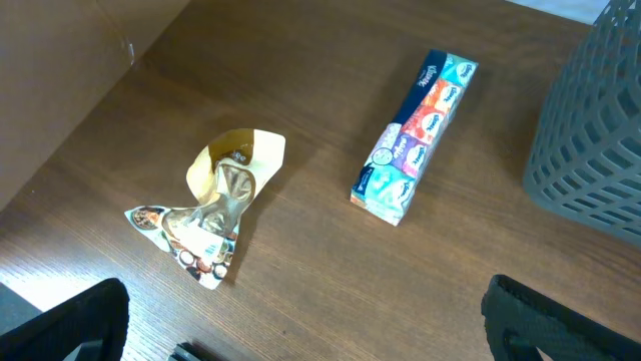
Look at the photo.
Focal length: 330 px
> If you stood beside the camera facing the same way as the lens, which side is the wrapper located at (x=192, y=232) on, right or left?
left
> To slide the wrapper toward the centre of the photo, which side of it should I push, left or right?
left
